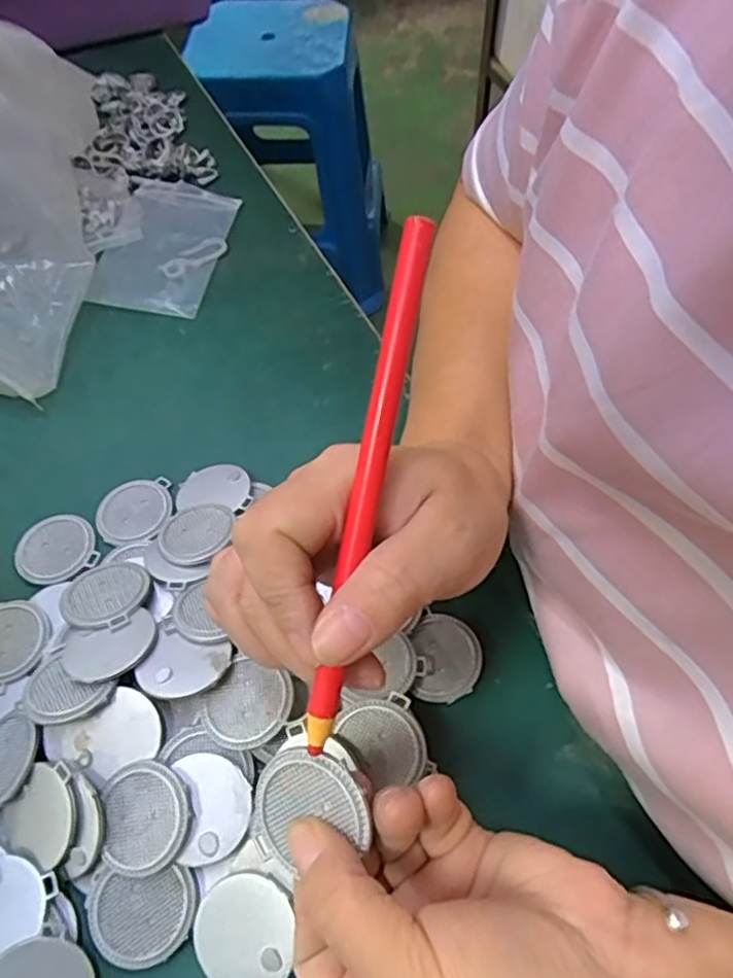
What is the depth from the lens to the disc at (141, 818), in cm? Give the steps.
Edges: (146, 760), (146, 876)
True span across the line of sight ≈ 4.6 cm
Span in the image = 876 - 760 = 116 px
Focal length ≈ 660 px
Distance = focal length · true span / span in the image = 660 · 4.6 / 116 = 26.2 cm
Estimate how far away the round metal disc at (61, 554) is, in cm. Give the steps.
Edges: (14, 553), (98, 553)
True span across the line of sight ≈ 4.5 cm
Span in the image = 98 - 14 = 84 px
Distance = focal length · true span / span in the image = 660 · 4.5 / 84 = 35.4 cm
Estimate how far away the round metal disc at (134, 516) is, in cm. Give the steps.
Edges: (96, 512), (172, 512)
True span across the line of sight ≈ 4.2 cm
Span in the image = 172 - 96 = 76 px
Distance = focal length · true span / span in the image = 660 · 4.2 / 76 = 36.5 cm
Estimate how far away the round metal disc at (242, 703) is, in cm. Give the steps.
Edges: (279, 670), (220, 743)
True span across the line of sight ≈ 4.0 cm
Span in the image = √((279 - 220)² + (743 - 670)²) = 94 px
Distance = focal length · true span / span in the image = 660 · 4.0 / 94 = 28.1 cm
